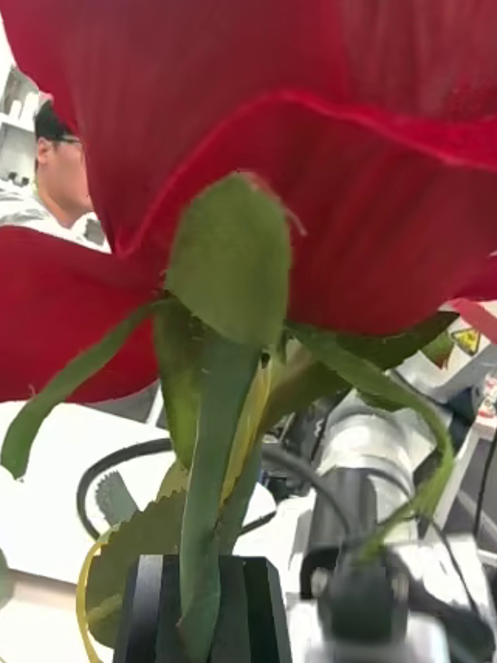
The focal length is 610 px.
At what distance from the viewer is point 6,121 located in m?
4.931

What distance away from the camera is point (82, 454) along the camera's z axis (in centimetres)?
90.3

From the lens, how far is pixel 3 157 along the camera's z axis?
16.043 ft

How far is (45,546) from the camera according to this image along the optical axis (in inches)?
28.81

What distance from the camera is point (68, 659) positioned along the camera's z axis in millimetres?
597

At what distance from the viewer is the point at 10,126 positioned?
4.901 metres

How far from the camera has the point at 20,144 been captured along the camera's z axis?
4919 millimetres
